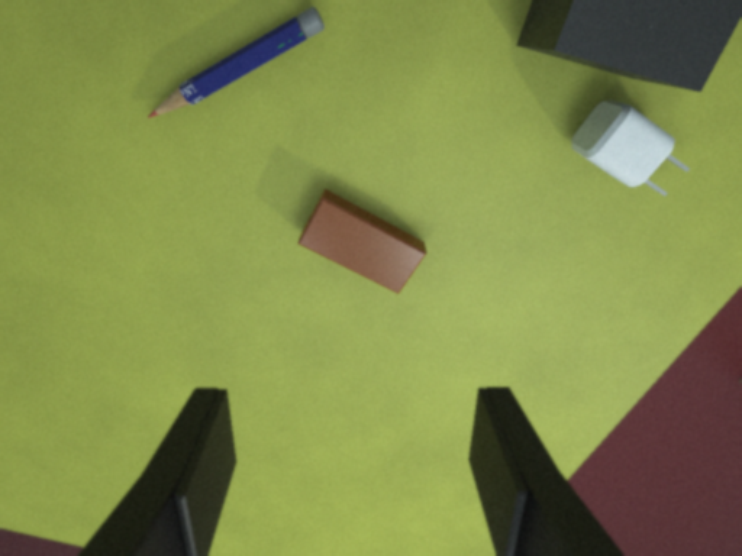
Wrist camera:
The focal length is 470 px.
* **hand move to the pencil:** left 4 centimeters, up 8 centimeters, forward 12 centimeters
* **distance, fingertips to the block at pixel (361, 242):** 12 centimeters
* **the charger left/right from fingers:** right 11 centimeters
